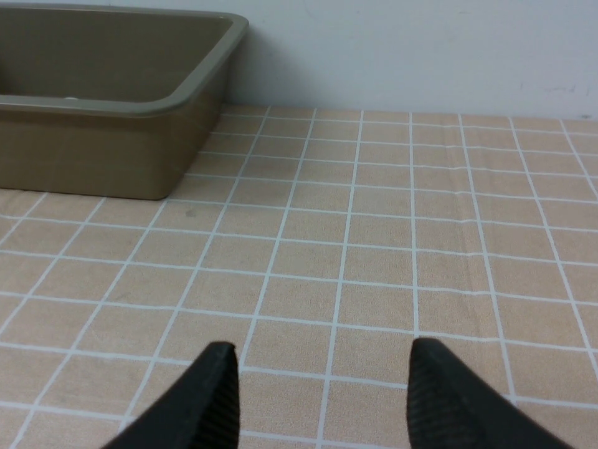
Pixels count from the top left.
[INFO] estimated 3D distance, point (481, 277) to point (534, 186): 0.135 meters
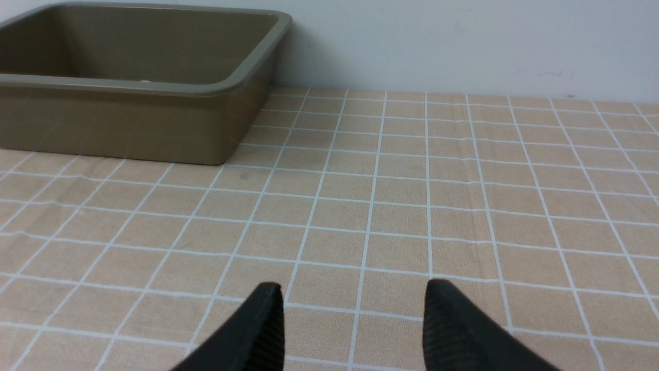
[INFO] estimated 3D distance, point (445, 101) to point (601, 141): 0.171 meters
